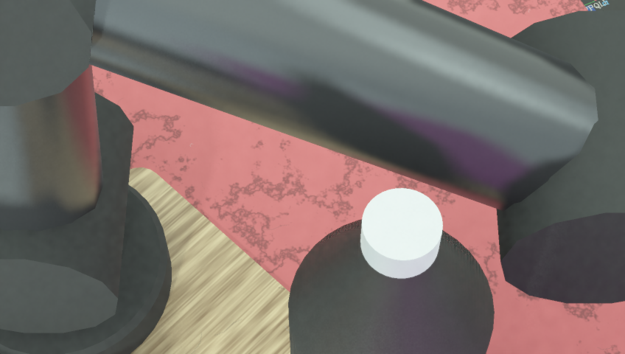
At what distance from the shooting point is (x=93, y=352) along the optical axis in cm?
72.2

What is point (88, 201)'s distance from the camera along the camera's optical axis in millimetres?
643

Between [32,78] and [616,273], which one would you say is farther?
[616,273]

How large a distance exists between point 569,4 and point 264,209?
27.7 cm

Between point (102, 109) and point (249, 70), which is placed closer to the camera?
point (249, 70)

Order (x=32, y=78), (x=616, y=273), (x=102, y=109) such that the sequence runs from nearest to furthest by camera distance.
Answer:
(x=32, y=78)
(x=616, y=273)
(x=102, y=109)

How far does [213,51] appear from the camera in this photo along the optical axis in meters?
0.486

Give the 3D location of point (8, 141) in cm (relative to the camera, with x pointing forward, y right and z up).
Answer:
(55.1, -13.8, 1.6)

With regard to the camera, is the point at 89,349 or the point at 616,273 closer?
the point at 616,273

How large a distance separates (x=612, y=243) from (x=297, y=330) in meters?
0.157

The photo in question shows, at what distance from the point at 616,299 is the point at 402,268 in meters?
0.208

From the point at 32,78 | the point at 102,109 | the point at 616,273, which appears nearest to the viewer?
the point at 32,78

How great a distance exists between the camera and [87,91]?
22.49 inches

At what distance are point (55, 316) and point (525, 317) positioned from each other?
29.1cm

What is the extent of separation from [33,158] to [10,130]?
0.094 feet

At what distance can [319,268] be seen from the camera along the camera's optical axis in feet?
1.646

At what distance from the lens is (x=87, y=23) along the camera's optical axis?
0.446 m

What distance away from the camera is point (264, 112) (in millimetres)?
514

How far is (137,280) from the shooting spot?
2.432 feet

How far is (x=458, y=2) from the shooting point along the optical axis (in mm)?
889

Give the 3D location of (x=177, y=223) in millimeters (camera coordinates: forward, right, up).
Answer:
(800, -89, -30)

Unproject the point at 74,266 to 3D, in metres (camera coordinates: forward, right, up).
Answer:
(0.632, -0.124, -0.047)

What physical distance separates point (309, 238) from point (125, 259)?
12.3 centimetres
